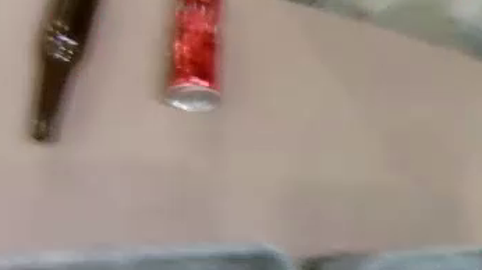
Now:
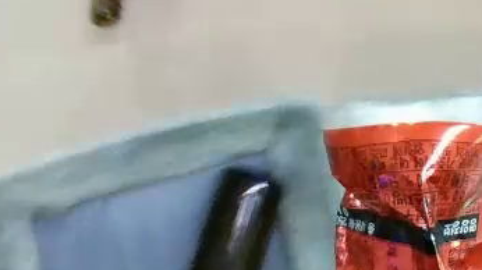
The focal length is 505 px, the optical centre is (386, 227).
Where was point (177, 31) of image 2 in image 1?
[153, 153]
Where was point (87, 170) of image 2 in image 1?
out of view
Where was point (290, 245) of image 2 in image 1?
out of view
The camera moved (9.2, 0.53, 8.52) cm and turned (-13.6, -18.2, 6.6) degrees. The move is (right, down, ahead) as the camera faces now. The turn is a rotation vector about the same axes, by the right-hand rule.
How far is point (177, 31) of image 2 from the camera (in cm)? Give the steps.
Same point in image 1: (153, 153)
Lens distortion: too large to triangulate
Depth by eye ~ 39.8 cm
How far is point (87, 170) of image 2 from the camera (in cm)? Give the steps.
Same point in image 1: out of view, so can't triangulate
Depth by eye ~ 31.1 cm
